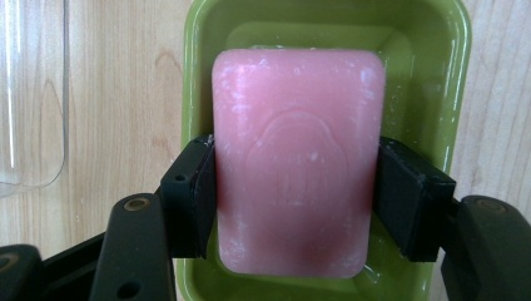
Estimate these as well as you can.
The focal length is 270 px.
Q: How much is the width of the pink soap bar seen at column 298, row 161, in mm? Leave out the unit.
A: 47
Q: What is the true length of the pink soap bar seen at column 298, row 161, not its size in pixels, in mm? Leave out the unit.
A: 68
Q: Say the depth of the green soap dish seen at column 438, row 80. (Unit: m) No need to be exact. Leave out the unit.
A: 0.09
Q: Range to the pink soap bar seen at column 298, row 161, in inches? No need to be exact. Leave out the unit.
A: 3
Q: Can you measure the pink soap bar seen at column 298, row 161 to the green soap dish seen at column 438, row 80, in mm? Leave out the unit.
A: 55
